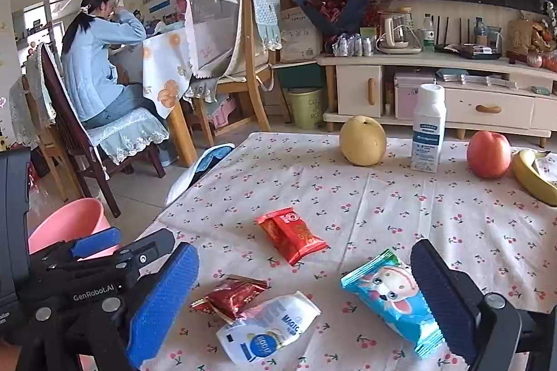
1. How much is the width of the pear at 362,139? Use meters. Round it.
Approximately 0.08 meters.
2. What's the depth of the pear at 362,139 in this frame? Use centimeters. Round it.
It's roughly 43 centimeters from the lens.
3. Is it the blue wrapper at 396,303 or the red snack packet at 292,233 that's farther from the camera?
the red snack packet
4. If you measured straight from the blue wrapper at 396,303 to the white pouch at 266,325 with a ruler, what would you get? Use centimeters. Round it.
Best guess: 12 centimeters.
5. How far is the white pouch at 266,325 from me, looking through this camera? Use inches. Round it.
The camera is 9 inches from the white pouch at 266,325.
